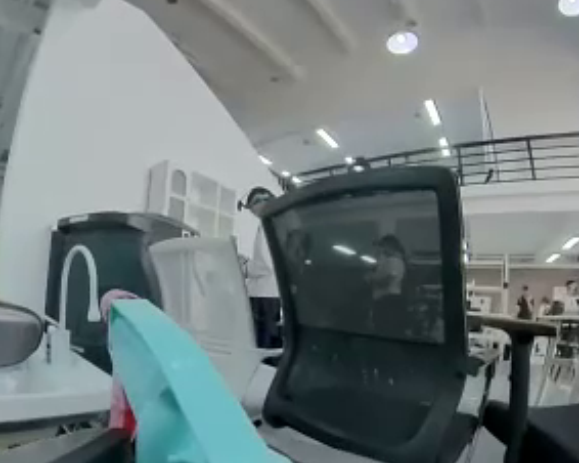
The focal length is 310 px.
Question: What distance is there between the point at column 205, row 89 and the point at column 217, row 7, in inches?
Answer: Best guess: 95.3 in.

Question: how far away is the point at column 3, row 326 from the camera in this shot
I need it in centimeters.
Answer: Estimated at 9.0 cm.

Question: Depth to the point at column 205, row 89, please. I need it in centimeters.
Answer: Around 338.9 cm.

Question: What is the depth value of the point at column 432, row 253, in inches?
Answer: It's 22.6 in away.

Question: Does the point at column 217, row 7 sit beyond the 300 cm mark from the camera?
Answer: yes

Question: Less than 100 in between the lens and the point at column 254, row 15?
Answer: no

